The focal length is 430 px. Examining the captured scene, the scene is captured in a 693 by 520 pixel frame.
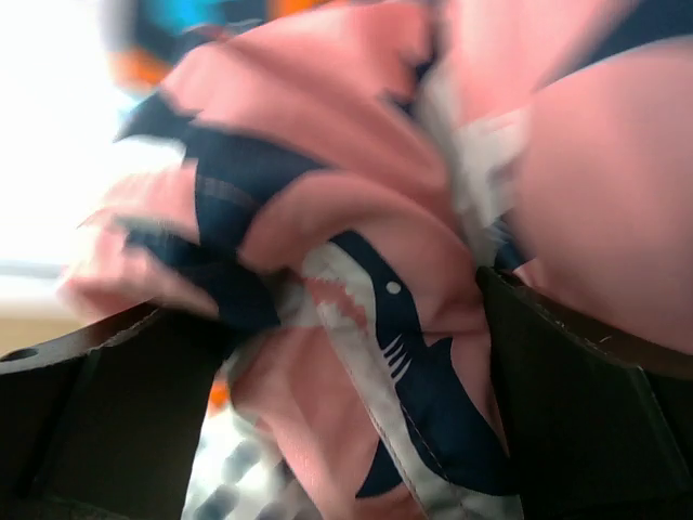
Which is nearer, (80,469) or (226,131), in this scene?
(80,469)

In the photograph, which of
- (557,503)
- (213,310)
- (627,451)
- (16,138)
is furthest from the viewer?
(16,138)

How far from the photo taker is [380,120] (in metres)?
0.13

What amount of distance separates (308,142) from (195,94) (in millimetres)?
36

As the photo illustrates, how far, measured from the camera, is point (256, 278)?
0.12m

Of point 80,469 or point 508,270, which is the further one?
point 508,270

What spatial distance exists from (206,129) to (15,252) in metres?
0.75

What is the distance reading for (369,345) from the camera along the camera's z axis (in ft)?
0.41

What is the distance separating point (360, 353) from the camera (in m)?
0.13

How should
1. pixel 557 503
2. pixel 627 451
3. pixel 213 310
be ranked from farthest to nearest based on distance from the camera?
pixel 213 310
pixel 557 503
pixel 627 451

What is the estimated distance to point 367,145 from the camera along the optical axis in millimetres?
124

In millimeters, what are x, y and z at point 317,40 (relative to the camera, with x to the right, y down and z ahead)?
(-10, -68, 129)

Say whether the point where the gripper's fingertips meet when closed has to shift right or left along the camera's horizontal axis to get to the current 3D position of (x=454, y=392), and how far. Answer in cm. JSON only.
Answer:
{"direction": "right", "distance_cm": 3.1}

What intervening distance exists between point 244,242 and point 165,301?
2.6 cm

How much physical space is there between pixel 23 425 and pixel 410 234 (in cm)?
9.5

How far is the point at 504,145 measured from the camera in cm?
12.6

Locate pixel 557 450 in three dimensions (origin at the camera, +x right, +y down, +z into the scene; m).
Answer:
(0.046, 0.042, 0.094)

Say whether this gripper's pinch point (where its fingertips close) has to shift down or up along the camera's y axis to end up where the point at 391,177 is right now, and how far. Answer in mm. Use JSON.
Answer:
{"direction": "up", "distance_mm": 42}

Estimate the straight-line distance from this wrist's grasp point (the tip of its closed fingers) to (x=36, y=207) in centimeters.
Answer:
60.5

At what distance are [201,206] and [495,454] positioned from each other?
105mm

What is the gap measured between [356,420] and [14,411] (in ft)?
0.28

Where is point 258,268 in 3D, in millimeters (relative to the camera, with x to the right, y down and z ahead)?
(-26, 1, 119)

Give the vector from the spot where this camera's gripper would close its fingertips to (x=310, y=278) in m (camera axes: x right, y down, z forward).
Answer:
(-0.011, -0.012, -0.021)

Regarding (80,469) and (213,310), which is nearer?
(80,469)

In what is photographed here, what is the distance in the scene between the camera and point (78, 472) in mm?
74

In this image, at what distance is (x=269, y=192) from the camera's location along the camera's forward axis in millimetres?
111

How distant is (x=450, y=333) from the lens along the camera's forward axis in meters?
0.13
